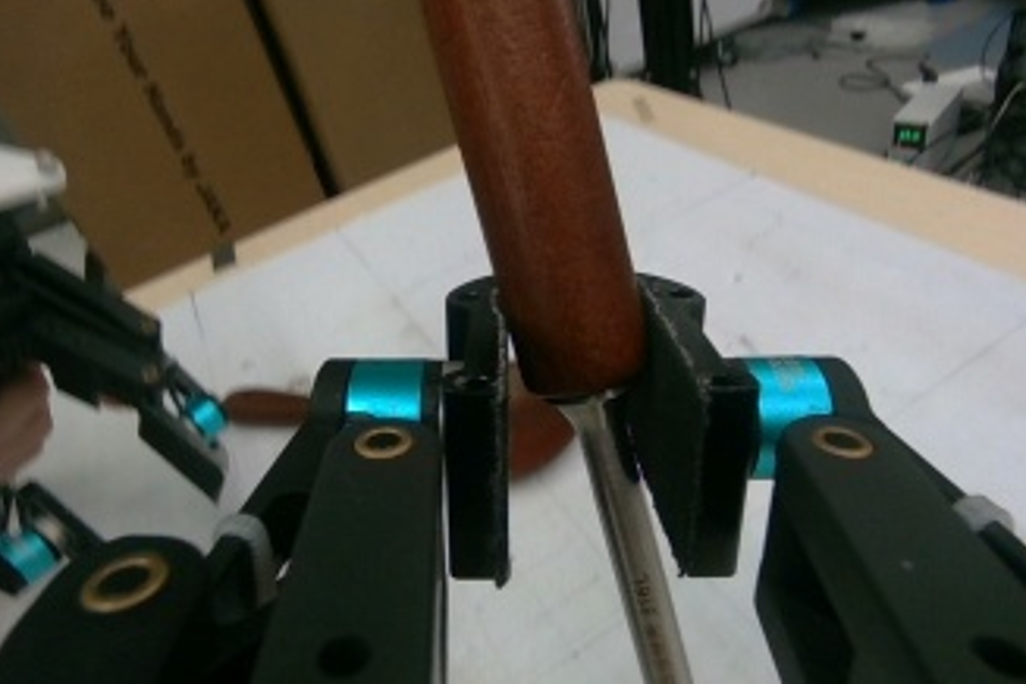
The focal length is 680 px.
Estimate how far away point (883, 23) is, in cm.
241.2
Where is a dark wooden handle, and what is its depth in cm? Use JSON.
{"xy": [497, 1], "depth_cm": 8.2}
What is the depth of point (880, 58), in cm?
220.6
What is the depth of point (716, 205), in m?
0.458
